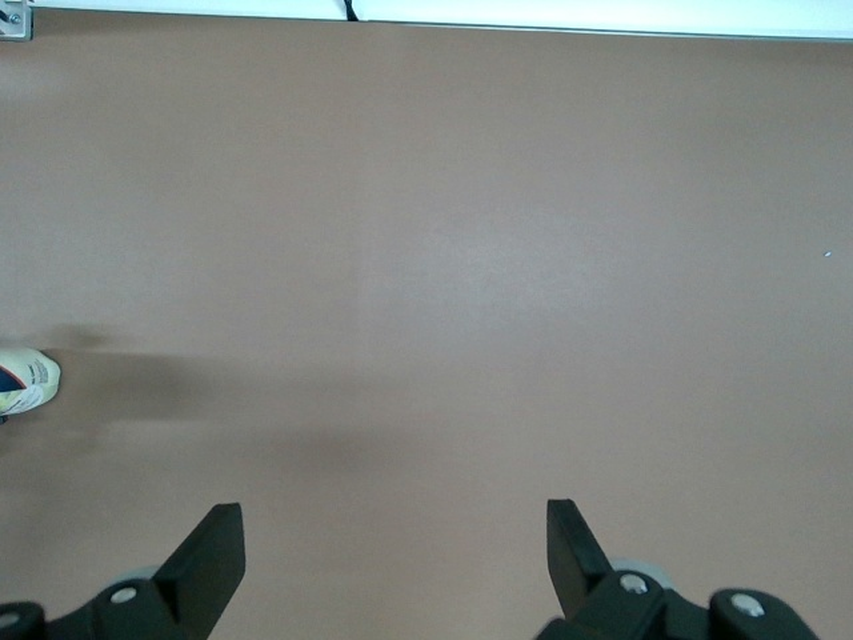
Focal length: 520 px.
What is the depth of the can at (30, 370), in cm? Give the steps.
True size ≈ 7.1 cm
Opposite edges: (30, 348), (30, 410)
Size in the image = 410 − 348 = 62 px
Depth = focal length × true size / size in the image = 520 × 7.1 / 62 = 59.5 cm
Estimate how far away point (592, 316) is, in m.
0.640
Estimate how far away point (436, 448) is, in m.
0.636
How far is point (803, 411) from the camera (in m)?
0.647
